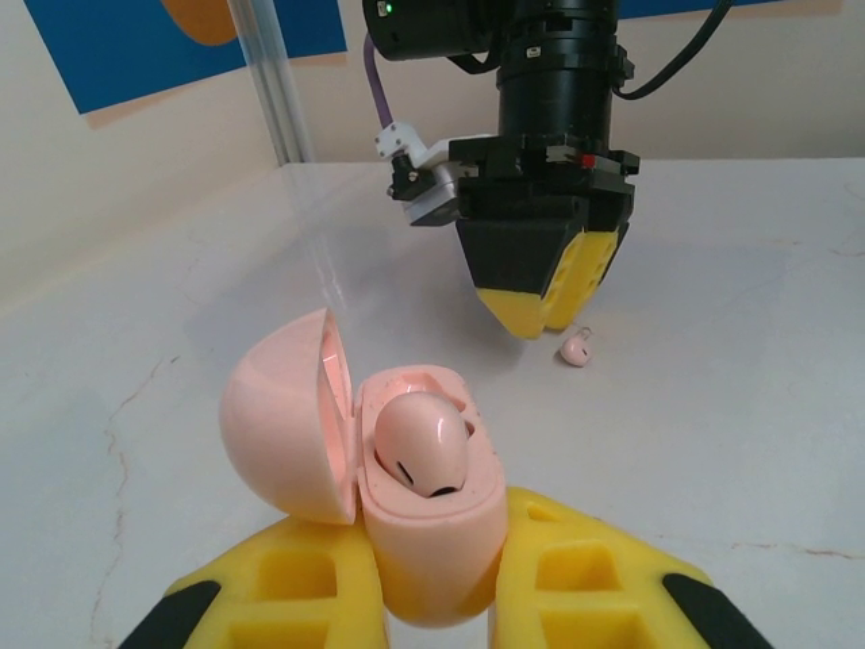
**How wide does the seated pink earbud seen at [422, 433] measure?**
1.3 centimeters

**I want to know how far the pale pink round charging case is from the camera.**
6.3 centimeters

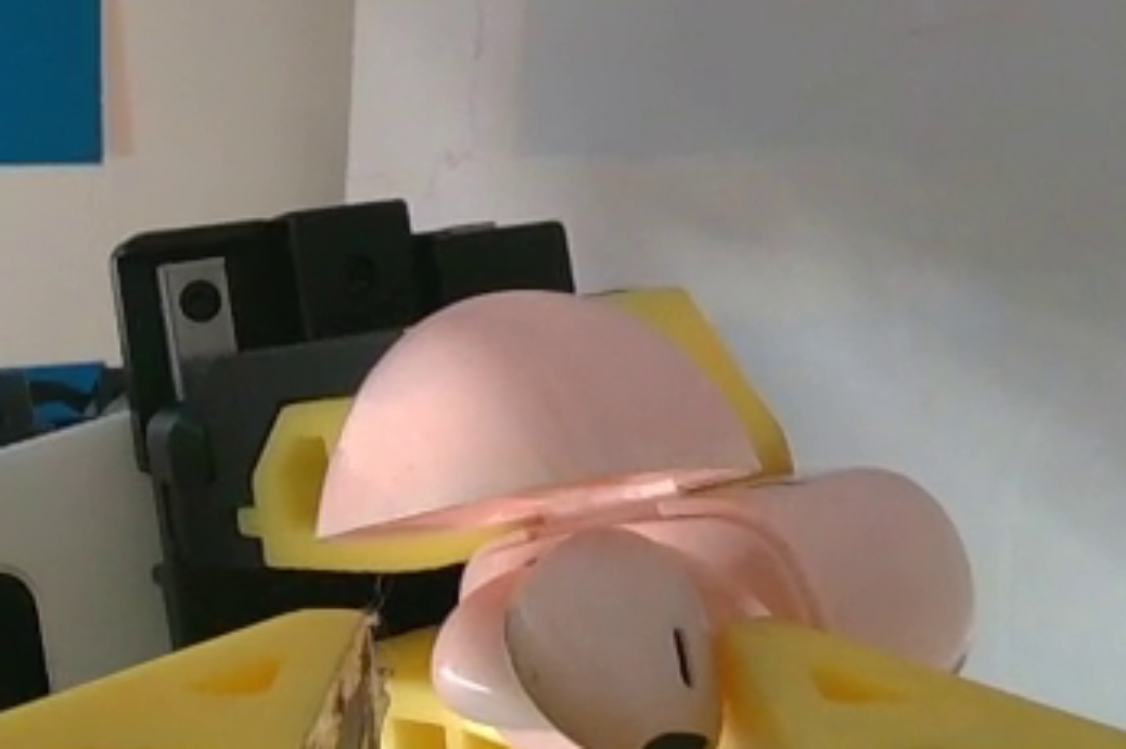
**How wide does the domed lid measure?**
1.8 centimeters

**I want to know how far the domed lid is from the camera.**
9.7 centimeters

